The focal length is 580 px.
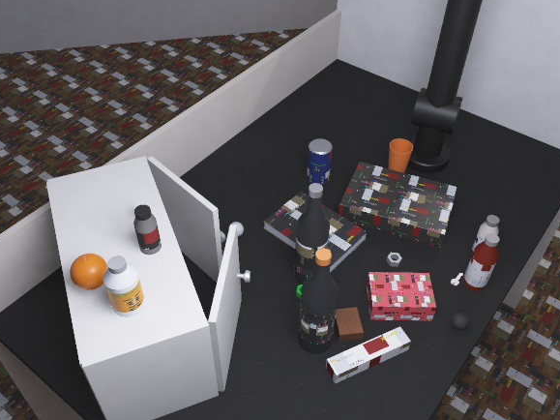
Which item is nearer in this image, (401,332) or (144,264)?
(144,264)

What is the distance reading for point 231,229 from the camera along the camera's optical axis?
1.194m

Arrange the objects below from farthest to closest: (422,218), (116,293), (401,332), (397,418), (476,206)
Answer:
(476,206), (422,218), (401,332), (397,418), (116,293)

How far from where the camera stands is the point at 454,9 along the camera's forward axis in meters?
1.407

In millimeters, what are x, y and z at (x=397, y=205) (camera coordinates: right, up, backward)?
(310, 12, -1542)

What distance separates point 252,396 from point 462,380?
1.151m

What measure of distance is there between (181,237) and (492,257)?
742mm

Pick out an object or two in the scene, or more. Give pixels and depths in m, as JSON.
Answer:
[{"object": "box", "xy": [368, 354], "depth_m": 1.254}, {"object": "bottle", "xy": [482, 263], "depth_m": 1.349}, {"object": "can", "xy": [319, 161], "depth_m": 1.607}]

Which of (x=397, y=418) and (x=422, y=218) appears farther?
(x=422, y=218)

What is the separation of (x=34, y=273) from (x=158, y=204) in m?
0.399

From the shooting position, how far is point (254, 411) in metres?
1.203

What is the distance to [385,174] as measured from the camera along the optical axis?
162.6cm

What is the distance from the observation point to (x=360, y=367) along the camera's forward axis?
1.248 meters

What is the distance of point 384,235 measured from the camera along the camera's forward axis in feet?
5.061

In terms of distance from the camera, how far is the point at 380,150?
1785 millimetres

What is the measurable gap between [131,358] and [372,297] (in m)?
0.575

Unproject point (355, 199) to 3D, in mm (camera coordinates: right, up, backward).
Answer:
(202, 27, -1556)

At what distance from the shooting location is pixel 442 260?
4.872 feet
